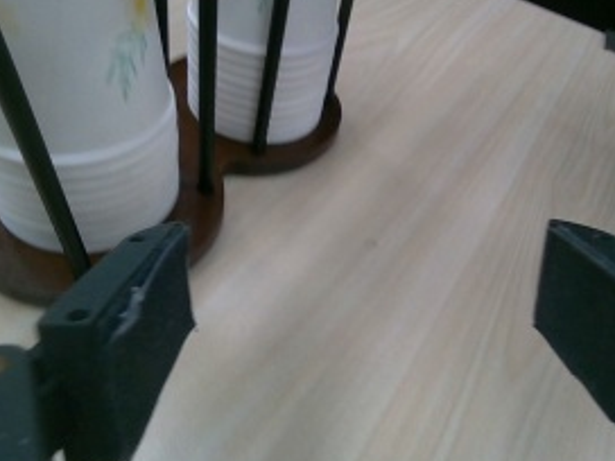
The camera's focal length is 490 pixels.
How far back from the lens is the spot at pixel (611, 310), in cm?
Roughly 7.4 cm.
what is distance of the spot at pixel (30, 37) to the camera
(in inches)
Roughly 5.1 in.
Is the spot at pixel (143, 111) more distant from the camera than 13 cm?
Yes.
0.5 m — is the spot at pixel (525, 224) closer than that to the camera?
Yes.
